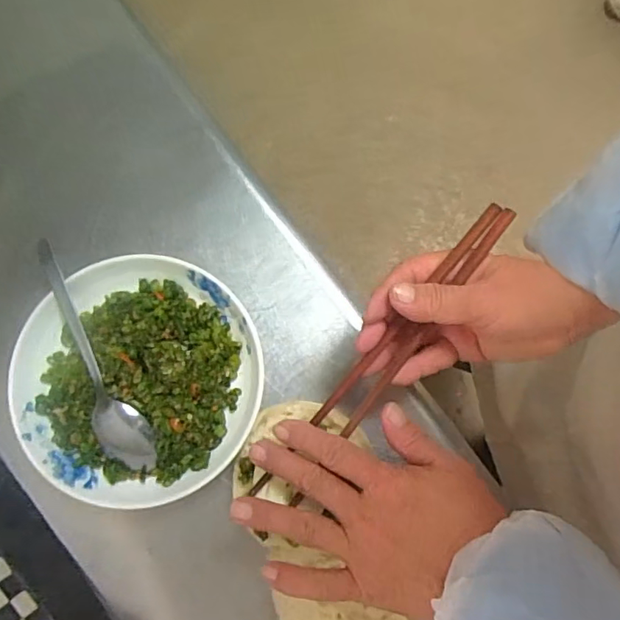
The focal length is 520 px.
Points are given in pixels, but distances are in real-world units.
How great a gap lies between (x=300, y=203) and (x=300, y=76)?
0.329 m

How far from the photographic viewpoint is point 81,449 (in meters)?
0.374

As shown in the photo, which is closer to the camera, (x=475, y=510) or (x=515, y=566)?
(x=515, y=566)

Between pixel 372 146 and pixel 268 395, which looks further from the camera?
pixel 372 146

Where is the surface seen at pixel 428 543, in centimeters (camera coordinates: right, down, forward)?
(6.3, 12.4, 27.8)

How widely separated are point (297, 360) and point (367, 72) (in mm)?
1118

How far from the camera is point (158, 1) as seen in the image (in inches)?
49.07

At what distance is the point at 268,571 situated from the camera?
1.019 feet

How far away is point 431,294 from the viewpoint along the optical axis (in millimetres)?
312

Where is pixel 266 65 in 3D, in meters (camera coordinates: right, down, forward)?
(-0.108, -0.610, 1.312)

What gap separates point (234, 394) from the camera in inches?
15.43

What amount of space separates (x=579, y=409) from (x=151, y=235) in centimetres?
40.9

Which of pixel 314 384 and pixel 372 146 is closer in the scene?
pixel 314 384

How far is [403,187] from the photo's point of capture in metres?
1.279

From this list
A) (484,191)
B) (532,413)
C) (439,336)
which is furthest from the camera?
(484,191)

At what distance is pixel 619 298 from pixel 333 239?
0.964m

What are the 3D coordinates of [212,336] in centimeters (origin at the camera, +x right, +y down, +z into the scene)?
(-7.3, 2.0, 39.3)

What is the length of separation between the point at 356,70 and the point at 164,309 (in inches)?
44.41

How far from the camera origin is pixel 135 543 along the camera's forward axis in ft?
1.264

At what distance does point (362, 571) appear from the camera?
0.960 feet

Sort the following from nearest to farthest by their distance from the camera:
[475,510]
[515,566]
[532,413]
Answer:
1. [515,566]
2. [475,510]
3. [532,413]

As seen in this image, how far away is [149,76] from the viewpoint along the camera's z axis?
0.461m

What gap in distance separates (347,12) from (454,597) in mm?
1468
